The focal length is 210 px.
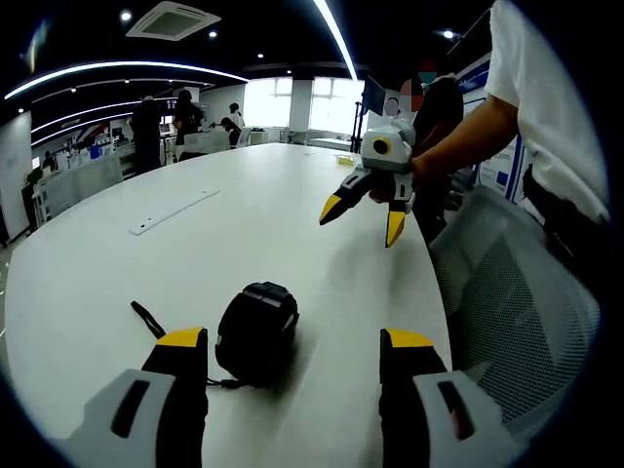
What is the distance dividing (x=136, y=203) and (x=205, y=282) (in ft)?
1.489

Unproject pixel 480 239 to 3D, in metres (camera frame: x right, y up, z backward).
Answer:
(0.306, -0.003, -0.259)

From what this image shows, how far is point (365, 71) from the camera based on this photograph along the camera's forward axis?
3852 millimetres

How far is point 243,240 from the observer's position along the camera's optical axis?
14.01 inches

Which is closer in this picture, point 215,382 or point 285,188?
point 215,382

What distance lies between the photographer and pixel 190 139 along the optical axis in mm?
1460

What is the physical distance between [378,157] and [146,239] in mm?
444

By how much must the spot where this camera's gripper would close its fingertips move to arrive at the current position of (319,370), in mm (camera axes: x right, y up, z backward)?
(11, -72, -56)

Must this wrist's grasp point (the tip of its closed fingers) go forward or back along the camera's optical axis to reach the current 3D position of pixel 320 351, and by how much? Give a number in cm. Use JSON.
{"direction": "forward", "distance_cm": 7.5}

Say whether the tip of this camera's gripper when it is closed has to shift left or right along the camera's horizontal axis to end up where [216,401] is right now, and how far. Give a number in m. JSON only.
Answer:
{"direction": "left", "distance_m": 0.081}

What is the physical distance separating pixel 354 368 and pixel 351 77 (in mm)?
6296

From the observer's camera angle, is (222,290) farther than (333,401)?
Yes

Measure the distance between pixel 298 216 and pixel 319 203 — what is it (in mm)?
111

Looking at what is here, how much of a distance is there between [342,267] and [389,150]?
19.2 cm

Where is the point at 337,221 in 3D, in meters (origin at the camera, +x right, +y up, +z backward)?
(0.076, 0.036, -0.459)

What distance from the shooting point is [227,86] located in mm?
5278

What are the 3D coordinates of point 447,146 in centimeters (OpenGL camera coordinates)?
(26.4, 16.8, -28.4)

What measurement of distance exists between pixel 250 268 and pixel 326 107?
5.993 m

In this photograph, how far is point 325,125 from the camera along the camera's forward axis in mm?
5127

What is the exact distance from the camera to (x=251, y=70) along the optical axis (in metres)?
4.702

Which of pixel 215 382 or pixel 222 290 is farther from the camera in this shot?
pixel 222 290

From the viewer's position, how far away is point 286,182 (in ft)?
2.258

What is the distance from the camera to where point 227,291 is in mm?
250

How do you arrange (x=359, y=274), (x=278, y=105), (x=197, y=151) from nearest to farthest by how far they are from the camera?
1. (x=359, y=274)
2. (x=197, y=151)
3. (x=278, y=105)

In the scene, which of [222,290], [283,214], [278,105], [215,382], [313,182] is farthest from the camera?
[278,105]

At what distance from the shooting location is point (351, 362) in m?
0.180

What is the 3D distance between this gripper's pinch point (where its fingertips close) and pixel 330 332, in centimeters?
11.1
